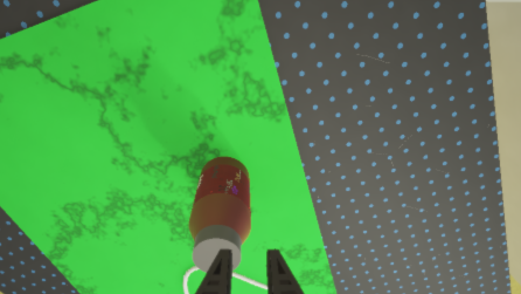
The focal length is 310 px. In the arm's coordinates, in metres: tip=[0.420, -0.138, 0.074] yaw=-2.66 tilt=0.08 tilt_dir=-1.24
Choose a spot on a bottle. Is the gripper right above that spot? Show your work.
Bottle: pixel (221, 211)
Spot straight below the gripper: (247, 153)
Error right in the picture ≈ -0.018 m
Error up in the picture ≈ -0.005 m
Picture right, in the arm's axes = (cos(yaw), sin(yaw)) = (cos(-2.66), sin(-2.66)) = (-0.886, -0.463)
Picture up, in the arm's axes = (-sin(yaw), cos(yaw)) = (0.463, -0.886)
Move = error right · picture right + error up · picture up = -0.018 · (-0.886, -0.463) + (-0.005) · (0.463, -0.886) = (0.014, 0.013) m
Target = tip + move = (0.420, -0.138) + (0.014, 0.013) = (0.434, -0.125) m
Distance to move = √(0.014² + 0.013²) = 0.019 m
Lined up (within 0.02 m)? 0.019 < 0.02, so yes
